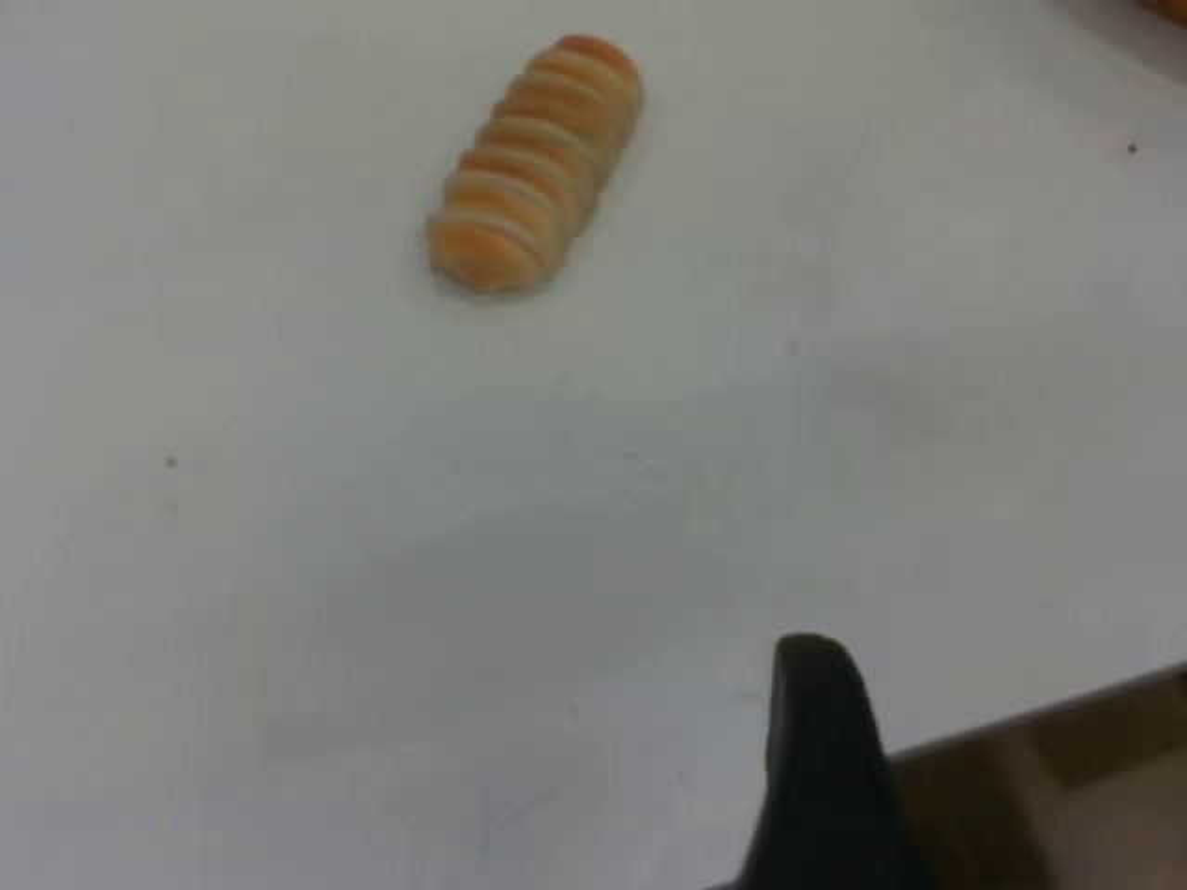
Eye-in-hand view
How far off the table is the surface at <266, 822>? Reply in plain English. It's 0.0 cm up.
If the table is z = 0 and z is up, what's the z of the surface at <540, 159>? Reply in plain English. Its height is 3.8 cm.
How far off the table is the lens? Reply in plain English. It's 42.4 cm up.
